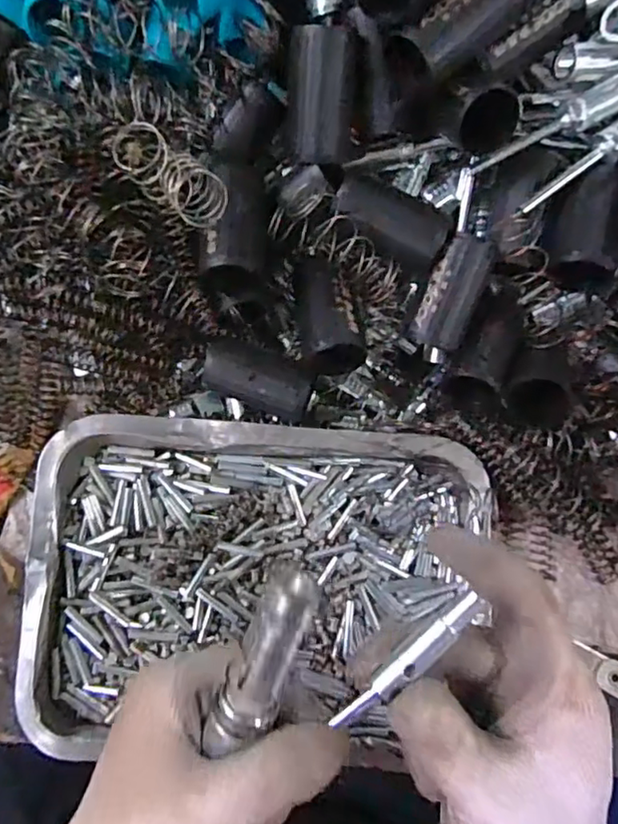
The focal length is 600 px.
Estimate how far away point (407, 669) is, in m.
0.213
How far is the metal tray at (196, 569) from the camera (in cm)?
34.0
